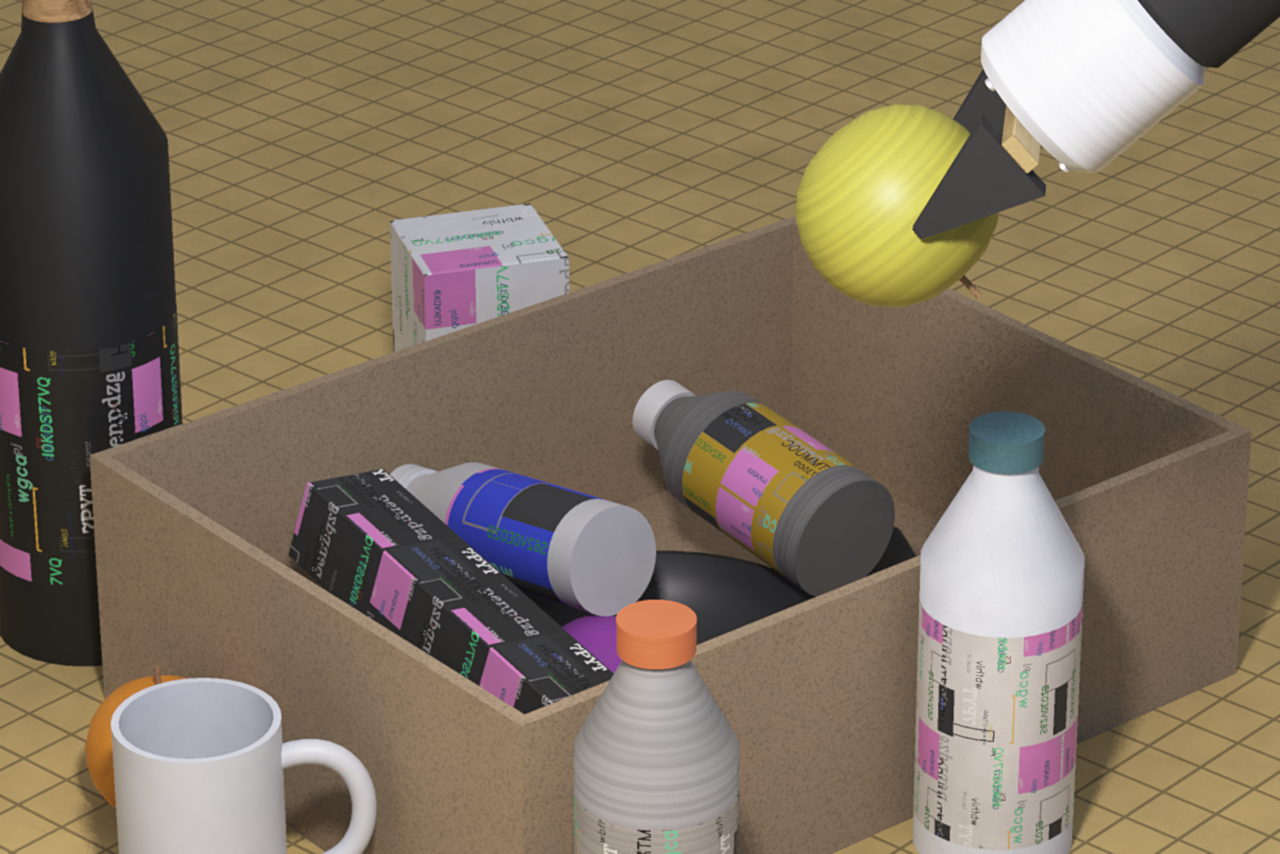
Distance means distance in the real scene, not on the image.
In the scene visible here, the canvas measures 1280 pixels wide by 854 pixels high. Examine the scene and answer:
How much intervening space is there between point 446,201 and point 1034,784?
747 millimetres

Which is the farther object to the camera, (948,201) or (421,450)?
(421,450)

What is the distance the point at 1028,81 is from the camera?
1594mm

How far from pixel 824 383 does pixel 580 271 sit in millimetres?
262

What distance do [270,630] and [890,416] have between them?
0.400 meters

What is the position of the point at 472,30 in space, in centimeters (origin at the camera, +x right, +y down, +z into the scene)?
(-10.0, -23.6, 274.3)

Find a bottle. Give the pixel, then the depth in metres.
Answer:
(767, 485), 2.004 metres

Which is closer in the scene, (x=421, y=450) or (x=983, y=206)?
(x=983, y=206)

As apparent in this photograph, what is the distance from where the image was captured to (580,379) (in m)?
2.133

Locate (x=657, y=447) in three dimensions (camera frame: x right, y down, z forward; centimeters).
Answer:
(0.8, 0.9, 208.2)

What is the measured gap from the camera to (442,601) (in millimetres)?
1904

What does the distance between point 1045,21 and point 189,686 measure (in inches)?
18.81

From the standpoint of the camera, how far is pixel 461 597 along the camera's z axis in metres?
1.911

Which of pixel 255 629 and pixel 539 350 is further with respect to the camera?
pixel 539 350

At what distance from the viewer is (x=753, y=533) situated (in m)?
2.010

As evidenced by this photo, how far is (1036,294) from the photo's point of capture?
240.3 centimetres

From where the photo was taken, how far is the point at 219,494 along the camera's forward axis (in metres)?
2.016

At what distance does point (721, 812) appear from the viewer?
1727mm
